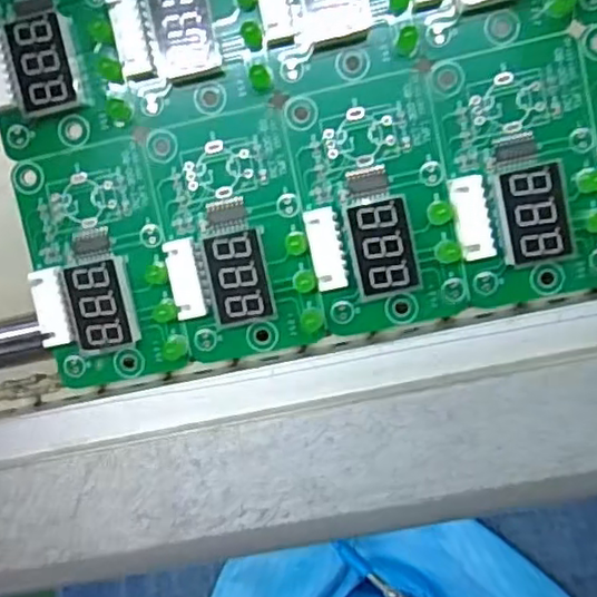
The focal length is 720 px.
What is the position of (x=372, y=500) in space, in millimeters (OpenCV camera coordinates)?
(18, 50, 183)

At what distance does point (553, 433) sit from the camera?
18.0 centimetres

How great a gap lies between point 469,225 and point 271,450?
0.074m

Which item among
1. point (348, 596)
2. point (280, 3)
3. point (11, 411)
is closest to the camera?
point (280, 3)

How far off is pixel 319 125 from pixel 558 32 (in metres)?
0.061

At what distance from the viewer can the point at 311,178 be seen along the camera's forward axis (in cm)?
18.4

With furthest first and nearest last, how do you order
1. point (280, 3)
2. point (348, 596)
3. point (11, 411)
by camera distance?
point (348, 596) > point (11, 411) > point (280, 3)

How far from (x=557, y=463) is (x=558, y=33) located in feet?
0.341

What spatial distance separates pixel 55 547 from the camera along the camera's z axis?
7.34 inches

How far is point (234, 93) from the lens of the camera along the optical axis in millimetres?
182

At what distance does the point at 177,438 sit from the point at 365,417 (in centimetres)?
4.8

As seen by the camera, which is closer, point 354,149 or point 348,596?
point 354,149

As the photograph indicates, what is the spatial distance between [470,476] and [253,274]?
73 millimetres

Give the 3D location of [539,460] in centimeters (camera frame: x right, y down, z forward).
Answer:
(5.8, 3.9, 18.1)

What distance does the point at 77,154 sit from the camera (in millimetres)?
185

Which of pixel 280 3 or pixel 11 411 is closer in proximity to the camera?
pixel 280 3

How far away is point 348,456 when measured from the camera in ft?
0.595

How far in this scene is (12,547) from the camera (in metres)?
0.187

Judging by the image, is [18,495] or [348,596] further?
[348,596]

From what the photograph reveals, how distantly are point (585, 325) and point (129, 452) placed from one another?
0.383ft

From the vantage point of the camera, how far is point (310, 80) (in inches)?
7.15

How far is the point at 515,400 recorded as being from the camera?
0.588ft

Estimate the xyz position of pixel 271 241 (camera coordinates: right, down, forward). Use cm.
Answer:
(-0.7, -1.5, 18.7)
